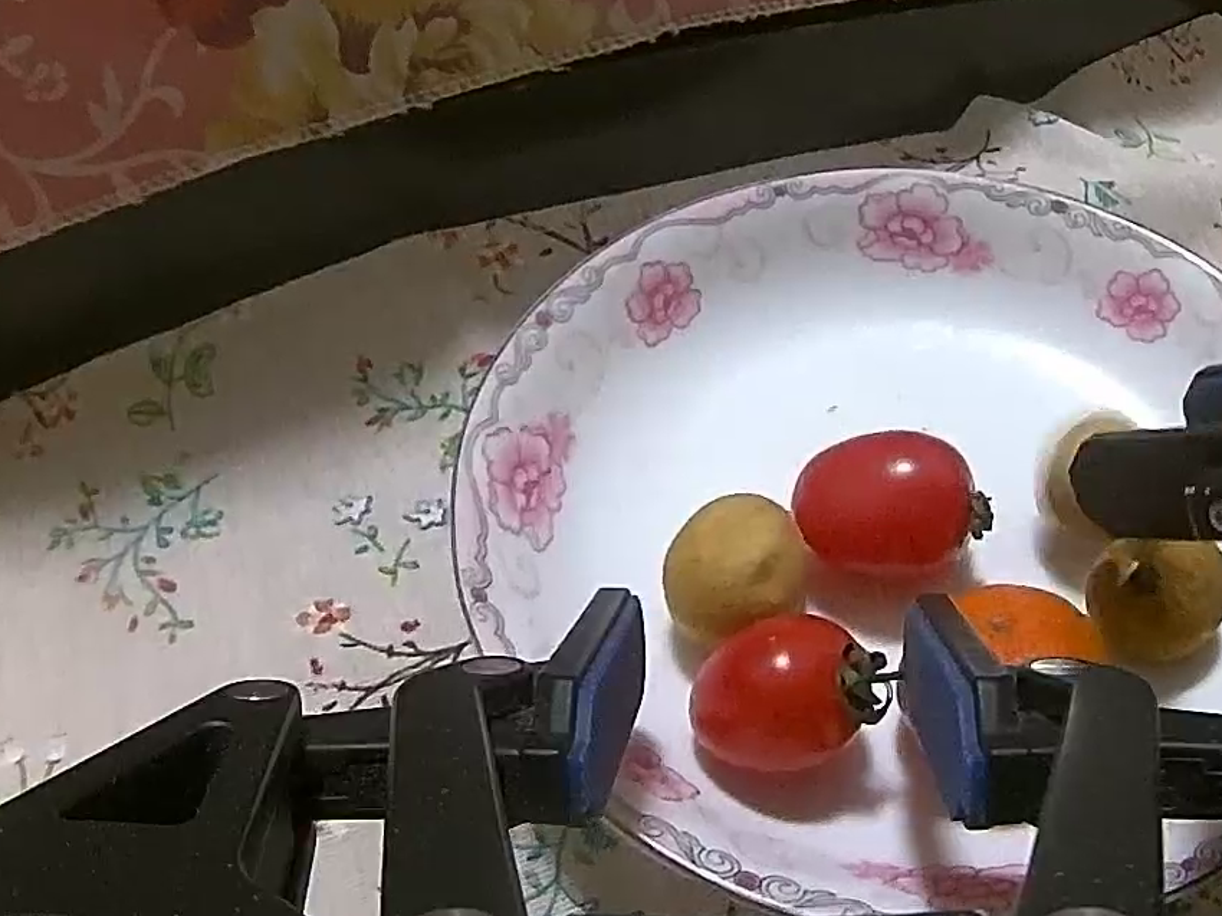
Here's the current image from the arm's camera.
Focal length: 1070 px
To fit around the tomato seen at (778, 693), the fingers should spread 31 mm.
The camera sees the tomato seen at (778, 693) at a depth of 166 mm.
